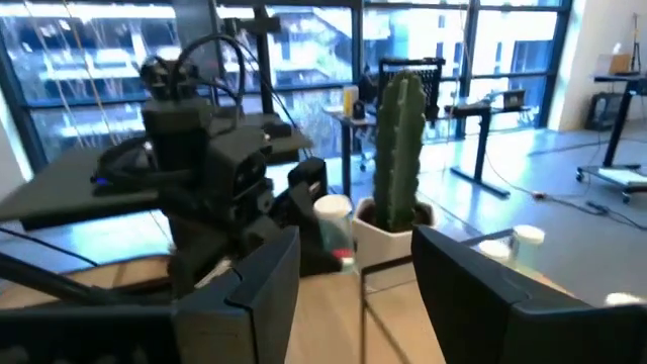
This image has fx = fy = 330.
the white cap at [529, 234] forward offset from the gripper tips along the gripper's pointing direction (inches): 7
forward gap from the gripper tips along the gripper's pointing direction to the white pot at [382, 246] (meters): 0.32
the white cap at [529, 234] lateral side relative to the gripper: right
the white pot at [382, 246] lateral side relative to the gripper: right
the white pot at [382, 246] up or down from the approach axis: down
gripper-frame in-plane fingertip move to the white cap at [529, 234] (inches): right 7, then down 4
